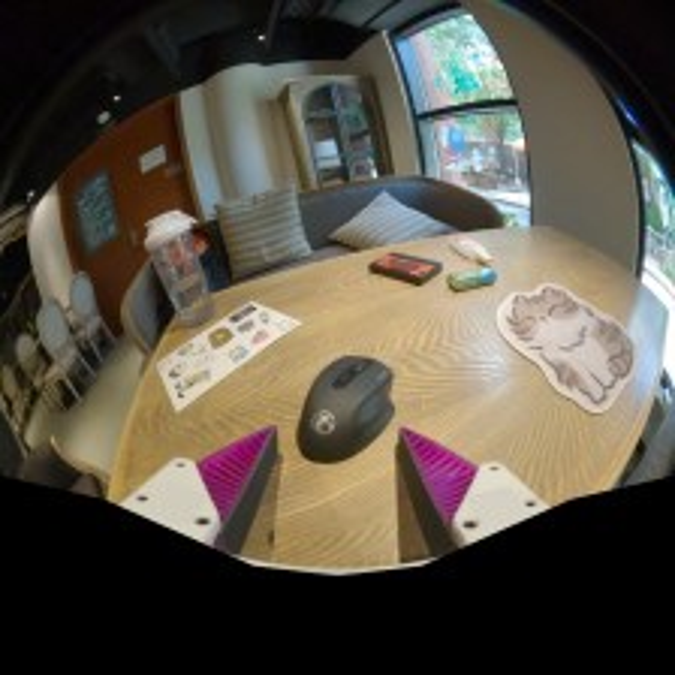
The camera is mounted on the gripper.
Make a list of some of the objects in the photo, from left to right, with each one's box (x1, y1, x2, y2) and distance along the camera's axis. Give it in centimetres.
dark leather sofa: [121, 175, 503, 356], 98.6 cm
clear plastic tumbler: [145, 211, 214, 325], 34.9 cm
white sticker sheet: [157, 301, 301, 413], 34.6 cm
striped cushion: [217, 181, 313, 280], 121.0 cm
wooden glass cabinet: [280, 75, 392, 190], 175.8 cm
black computer mouse: [298, 356, 395, 464], 21.3 cm
striped cushion: [328, 190, 455, 250], 122.6 cm
black and red cassette: [371, 253, 443, 286], 44.1 cm
green cylindrical battery: [446, 268, 497, 292], 38.3 cm
small white tube: [449, 235, 491, 265], 49.5 cm

